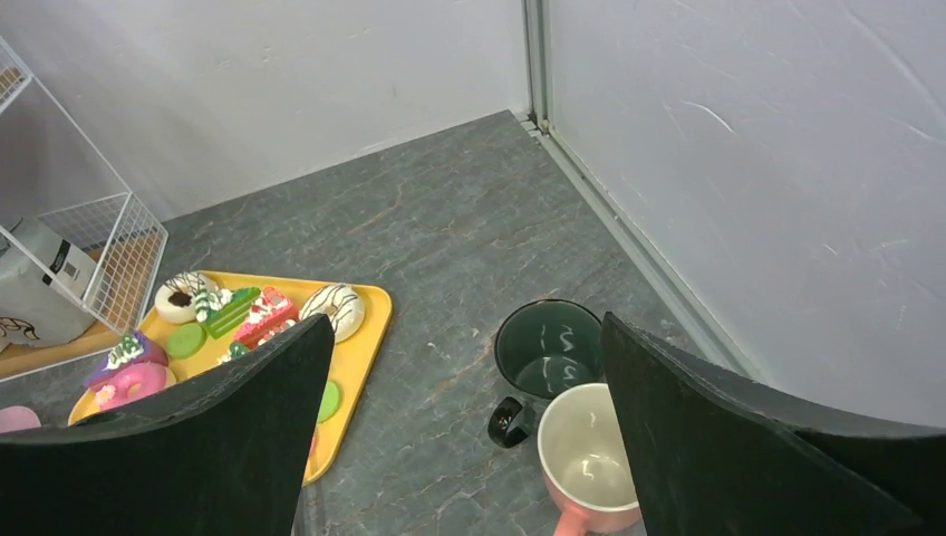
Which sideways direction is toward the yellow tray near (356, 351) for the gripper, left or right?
Left.
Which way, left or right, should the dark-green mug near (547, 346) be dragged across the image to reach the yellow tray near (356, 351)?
Left.
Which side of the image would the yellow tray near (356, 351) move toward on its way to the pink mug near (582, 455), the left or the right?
Right.
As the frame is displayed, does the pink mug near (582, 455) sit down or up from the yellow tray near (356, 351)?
Down.
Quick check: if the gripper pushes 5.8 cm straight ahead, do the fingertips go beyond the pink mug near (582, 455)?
Yep.
